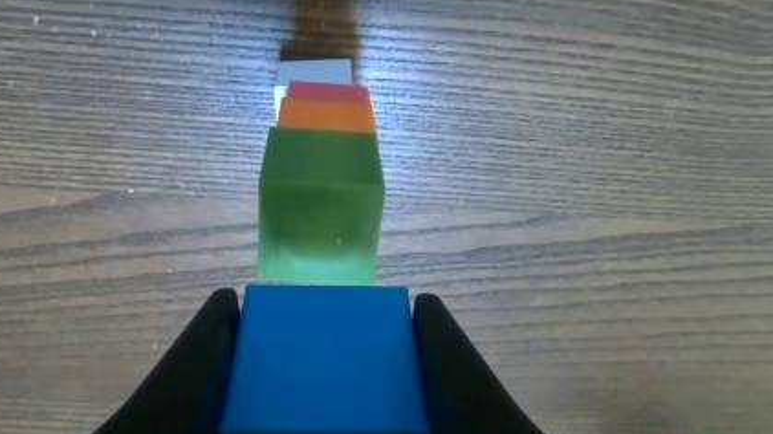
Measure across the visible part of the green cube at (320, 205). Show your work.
Physical size ≈ 2.6 cm
Endpoints: (260, 204), (381, 207)
Size in the image = √((381 - 260)² + (207 - 204)²) = 121 px
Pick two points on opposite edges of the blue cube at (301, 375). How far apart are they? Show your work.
Physical size ≈ 2.5 cm
Endpoints: (231, 375), (418, 375)
Size in the image = 418 - 231 = 187 px
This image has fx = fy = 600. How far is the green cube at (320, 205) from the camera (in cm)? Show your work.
Depth = focal length · physical size / size in the image = 600 · 2.6 / 121 = 12.9 cm
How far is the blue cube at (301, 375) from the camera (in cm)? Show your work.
Depth = focal length · physical size / size in the image = 600 · 2.5 / 187 = 8.0 cm
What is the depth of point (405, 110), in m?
0.226
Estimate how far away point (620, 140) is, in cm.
23.1
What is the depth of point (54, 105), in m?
0.225
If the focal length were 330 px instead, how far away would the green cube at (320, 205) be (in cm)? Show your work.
Depth = focal length · physical size / size in the image = 330 · 2.6 / 121 = 7.1 cm
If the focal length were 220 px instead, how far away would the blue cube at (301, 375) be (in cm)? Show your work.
Depth = focal length · physical size / size in the image = 220 · 2.5 / 187 = 2.9 cm
